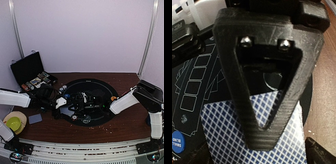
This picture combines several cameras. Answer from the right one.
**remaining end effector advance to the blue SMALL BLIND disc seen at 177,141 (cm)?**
Close to 5.1 centimetres.

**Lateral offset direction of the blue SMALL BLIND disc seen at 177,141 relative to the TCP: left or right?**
Left, as far as I can tell.

